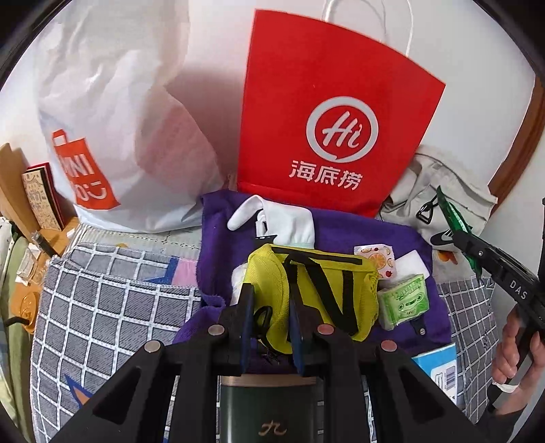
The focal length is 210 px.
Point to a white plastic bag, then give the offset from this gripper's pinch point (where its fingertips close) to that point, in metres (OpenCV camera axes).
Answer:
(112, 130), offset (-0.122, -0.118, -0.017)

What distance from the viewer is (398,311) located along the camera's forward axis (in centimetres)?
21.1

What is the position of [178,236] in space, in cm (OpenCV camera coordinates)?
(-12.4, -0.1, 26.7)

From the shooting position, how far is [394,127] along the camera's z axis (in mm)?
189

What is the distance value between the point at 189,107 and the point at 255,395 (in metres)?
0.369

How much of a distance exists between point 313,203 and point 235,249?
0.415ft

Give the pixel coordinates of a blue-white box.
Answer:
(439,368)

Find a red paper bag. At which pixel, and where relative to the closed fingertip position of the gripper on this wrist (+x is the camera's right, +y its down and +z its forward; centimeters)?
(327,119), offset (6.3, -16.0, 6.3)

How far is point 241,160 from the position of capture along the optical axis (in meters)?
0.248

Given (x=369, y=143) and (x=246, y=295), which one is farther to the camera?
(x=369, y=143)

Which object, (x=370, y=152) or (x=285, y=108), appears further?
(x=370, y=152)

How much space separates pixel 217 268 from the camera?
21.8cm

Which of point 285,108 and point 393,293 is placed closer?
point 285,108

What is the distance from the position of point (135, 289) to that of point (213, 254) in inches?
4.35

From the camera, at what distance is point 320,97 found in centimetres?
17.4

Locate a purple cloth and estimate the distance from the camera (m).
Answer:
(402,239), 0.303 m

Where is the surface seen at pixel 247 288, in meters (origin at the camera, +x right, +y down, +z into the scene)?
(-0.012, 0.029, 0.114)

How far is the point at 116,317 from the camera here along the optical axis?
0.185 m

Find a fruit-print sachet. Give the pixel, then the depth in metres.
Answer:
(378, 259), 0.266 metres

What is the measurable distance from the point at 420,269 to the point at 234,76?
391mm

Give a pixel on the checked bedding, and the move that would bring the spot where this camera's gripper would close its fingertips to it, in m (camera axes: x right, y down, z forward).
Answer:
[102, 293], offset (-0.209, 0.036, 0.063)

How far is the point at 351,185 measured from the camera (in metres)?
0.263

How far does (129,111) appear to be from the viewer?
111 millimetres
